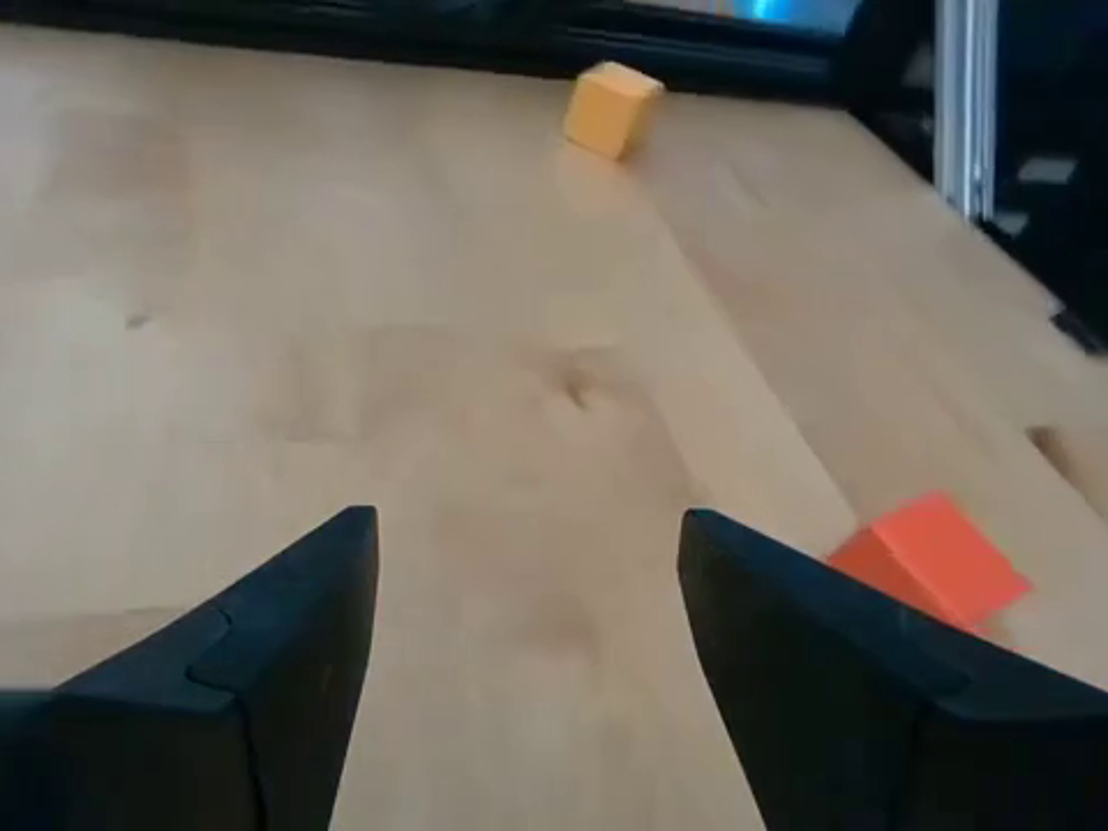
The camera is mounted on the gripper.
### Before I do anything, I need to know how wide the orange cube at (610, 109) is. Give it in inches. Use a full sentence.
The real-world width of the orange cube at (610, 109) is close to 1.5 in.

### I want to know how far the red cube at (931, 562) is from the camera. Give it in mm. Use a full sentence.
The distance from the camera to the red cube at (931, 562) is 173 mm.

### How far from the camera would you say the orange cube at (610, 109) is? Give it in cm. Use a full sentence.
The camera is separated from the orange cube at (610, 109) by 32.9 cm.

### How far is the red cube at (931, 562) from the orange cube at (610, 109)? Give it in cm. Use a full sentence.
distance from the red cube at (931, 562) to the orange cube at (610, 109) is roughly 23.6 cm

